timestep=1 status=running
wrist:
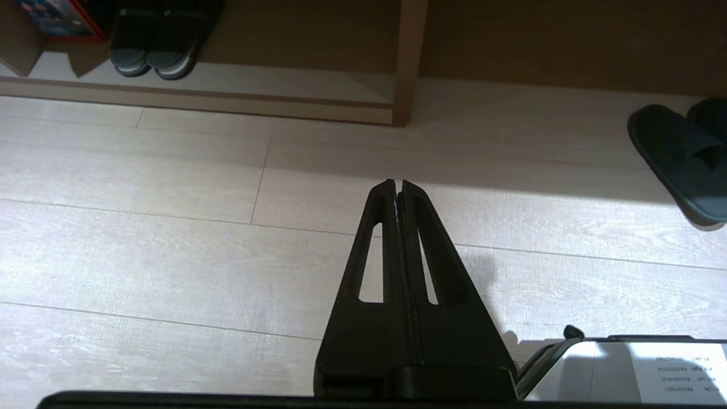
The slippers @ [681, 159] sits 0.70 m from the camera.
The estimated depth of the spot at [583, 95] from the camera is 0.81 m.
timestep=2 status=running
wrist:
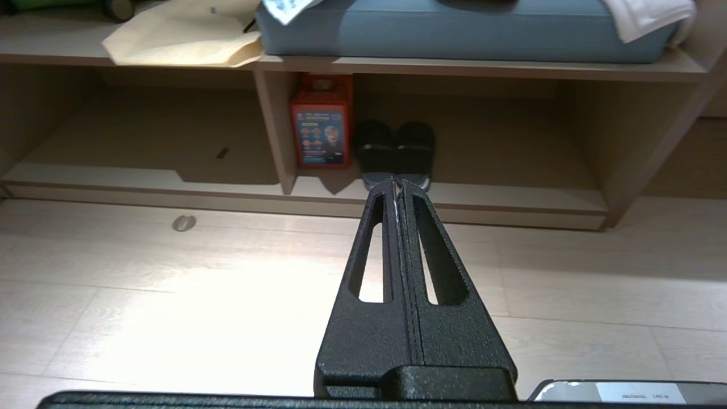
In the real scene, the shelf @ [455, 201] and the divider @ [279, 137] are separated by 0.45 m, point to point.
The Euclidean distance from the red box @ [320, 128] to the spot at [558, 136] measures 0.70 m.
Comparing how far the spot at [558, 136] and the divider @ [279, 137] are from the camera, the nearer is the divider @ [279, 137].
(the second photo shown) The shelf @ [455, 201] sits 0.92 m from the camera.
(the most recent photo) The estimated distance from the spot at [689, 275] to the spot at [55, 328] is 1.43 m.
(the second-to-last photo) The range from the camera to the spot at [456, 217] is 0.73 m.
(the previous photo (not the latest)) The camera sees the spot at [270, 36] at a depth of 0.81 m.
